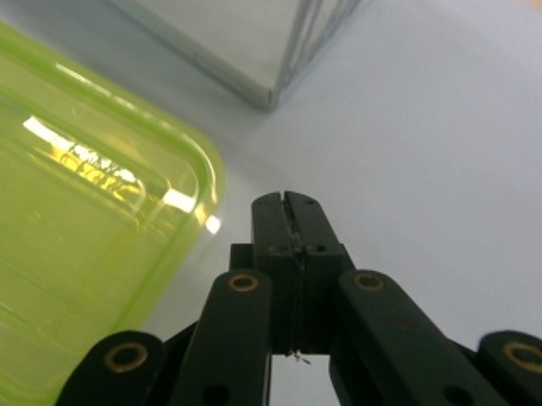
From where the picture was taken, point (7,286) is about 6 in away.
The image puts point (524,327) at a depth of 8 in.
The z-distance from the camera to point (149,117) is 8 in.
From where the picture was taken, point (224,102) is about 8 in away.
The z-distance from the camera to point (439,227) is 8 in.
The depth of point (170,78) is 8 in.
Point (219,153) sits 8 in from the camera.
